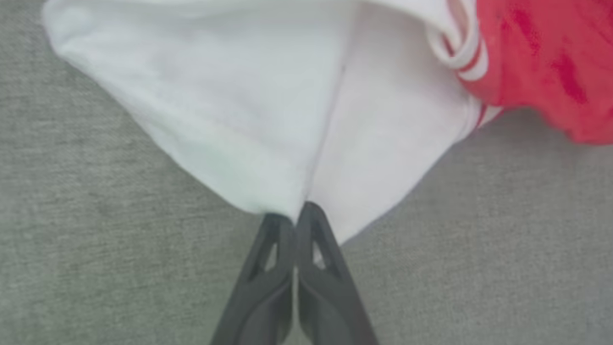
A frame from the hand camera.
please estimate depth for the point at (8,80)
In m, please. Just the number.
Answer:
0.118
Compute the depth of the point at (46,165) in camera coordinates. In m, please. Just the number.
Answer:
0.117
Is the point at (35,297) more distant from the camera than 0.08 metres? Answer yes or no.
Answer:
Yes.
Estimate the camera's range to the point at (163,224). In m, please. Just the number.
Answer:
0.122
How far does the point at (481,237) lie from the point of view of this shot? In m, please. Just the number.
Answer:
0.143
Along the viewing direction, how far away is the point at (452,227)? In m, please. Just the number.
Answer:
0.141
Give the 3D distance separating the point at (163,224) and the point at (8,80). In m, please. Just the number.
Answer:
0.060
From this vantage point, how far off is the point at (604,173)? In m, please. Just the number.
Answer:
0.156
